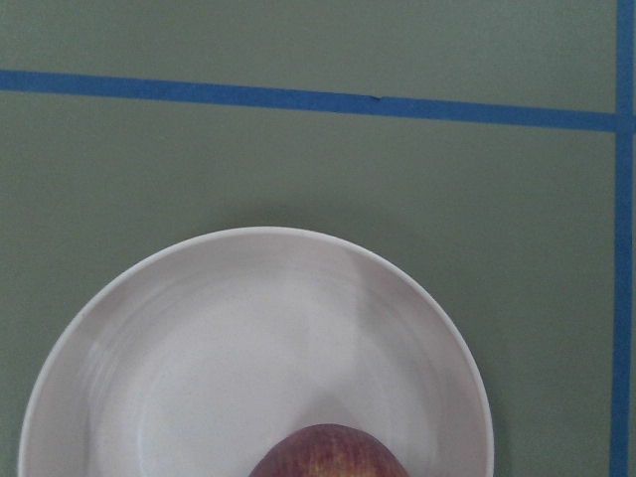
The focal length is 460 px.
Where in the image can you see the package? I'd need a view that shows the package, and this one doesn't.
Locate an apple and estimate the distance from the camera (centimetres). <328, 455>, 19.0 cm
Where along the depth axis is the spot at <265, 107>, counting from the camera in centimetres? I'd estimate 23.0 cm.
Locate the pale plate with one point. <248, 337>
Find the distance between the spot at <366, 407> and the camera. Use centimetres. It's about 22.4 cm away.
